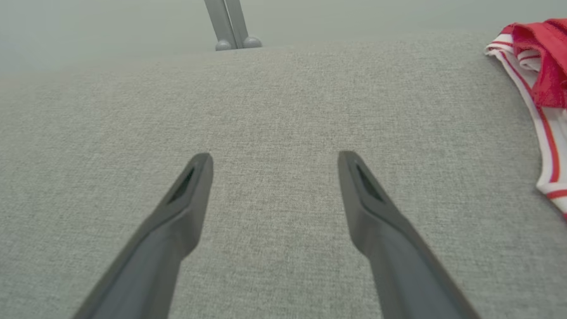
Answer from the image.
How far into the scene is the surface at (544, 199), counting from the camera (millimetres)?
I'd estimate 164 millimetres.
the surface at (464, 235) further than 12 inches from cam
No.
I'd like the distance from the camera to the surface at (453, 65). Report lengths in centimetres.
I'd say 25.9 centimetres.
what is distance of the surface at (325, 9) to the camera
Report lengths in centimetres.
Close to 60.9 centimetres.
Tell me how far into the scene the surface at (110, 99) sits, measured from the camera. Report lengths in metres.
Depth: 0.307 metres.
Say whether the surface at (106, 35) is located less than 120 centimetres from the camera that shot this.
Yes.
